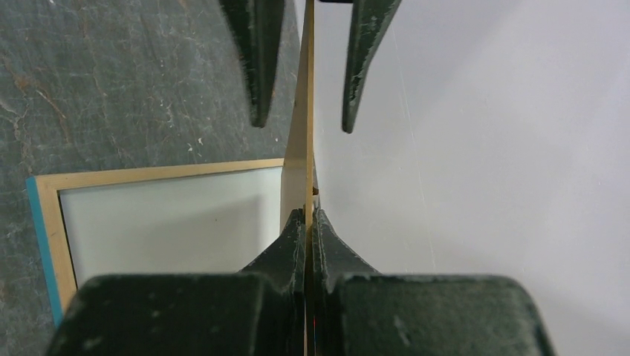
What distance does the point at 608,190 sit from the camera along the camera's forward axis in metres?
0.544

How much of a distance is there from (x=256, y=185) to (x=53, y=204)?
31.7 centimetres

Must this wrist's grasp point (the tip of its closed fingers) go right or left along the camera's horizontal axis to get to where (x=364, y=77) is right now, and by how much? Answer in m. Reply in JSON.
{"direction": "right", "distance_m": 0.022}

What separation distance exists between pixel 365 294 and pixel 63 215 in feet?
1.250

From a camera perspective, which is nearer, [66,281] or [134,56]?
[66,281]

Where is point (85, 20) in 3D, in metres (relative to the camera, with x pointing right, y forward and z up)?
(-0.268, 0.375, 0.188)

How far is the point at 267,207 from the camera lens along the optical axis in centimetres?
60.1

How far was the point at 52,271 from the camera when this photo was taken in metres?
0.300

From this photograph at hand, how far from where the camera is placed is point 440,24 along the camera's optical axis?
700 mm

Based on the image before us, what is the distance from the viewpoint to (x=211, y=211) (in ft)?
1.586

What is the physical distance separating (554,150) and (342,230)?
0.456m

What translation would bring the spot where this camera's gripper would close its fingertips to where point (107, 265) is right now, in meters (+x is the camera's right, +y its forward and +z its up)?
(-0.222, 0.196, -0.077)

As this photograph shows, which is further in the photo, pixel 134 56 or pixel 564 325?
pixel 564 325

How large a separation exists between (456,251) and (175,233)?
53.2 centimetres

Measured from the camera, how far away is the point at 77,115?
0.349m

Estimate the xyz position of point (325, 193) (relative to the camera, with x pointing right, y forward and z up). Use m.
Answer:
(0.029, 0.807, -0.037)

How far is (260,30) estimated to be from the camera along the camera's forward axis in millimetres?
124

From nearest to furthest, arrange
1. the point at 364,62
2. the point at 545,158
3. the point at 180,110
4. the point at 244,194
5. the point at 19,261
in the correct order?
the point at 364,62, the point at 19,261, the point at 180,110, the point at 244,194, the point at 545,158

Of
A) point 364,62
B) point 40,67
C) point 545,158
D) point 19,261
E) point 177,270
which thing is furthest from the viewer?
point 545,158

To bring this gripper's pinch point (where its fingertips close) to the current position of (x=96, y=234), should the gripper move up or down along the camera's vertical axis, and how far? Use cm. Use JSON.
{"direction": "down", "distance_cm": 4.3}

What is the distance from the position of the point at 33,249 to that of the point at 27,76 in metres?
0.170

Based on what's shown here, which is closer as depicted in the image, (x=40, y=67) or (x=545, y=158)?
(x=40, y=67)

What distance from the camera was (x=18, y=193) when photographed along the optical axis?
0.964ft

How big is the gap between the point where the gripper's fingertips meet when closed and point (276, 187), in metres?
0.489

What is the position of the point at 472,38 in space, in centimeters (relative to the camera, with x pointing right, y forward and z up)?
(33.3, 66.6, 29.5)

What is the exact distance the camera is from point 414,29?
728 millimetres

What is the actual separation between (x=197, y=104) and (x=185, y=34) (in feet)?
0.379
